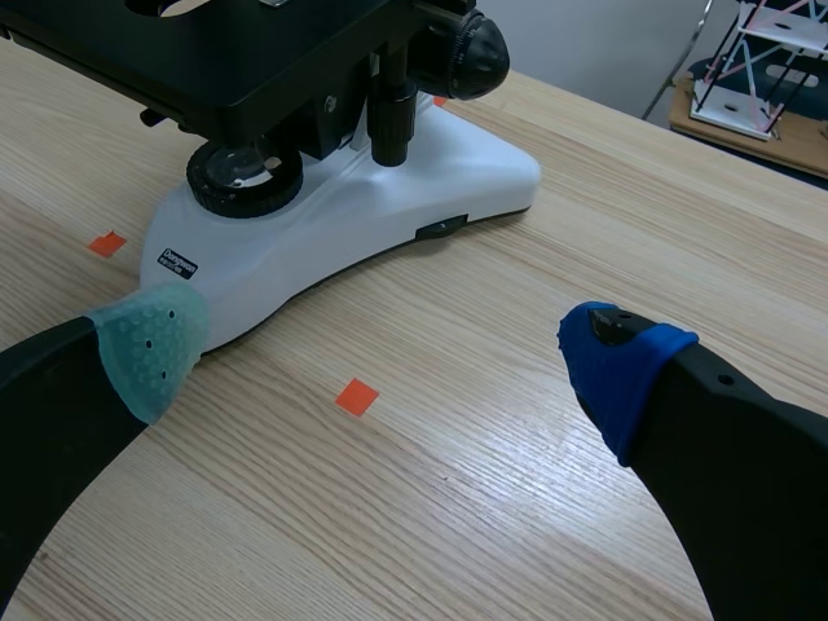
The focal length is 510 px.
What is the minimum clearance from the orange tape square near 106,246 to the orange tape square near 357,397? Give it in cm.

20

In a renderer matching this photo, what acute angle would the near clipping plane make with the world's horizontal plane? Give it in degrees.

34

